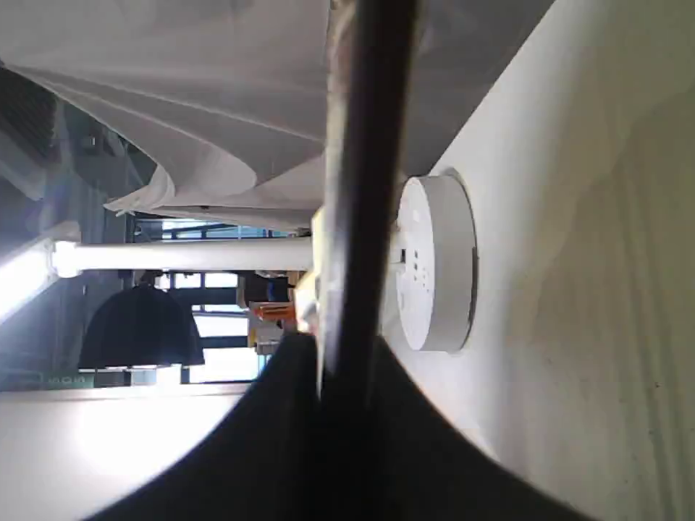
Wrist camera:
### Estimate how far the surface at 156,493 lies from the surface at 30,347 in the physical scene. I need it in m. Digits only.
5.40

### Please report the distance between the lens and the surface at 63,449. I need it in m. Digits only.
4.02

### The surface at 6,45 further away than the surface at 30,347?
No.

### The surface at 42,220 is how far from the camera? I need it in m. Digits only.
5.08

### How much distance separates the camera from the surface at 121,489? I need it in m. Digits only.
3.89

